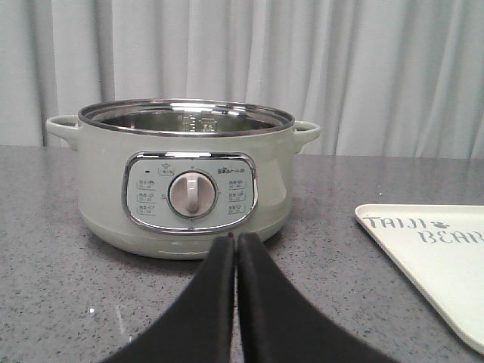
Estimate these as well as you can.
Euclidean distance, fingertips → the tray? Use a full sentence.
The gap from the gripper tips to the tray is around 38.7 cm.
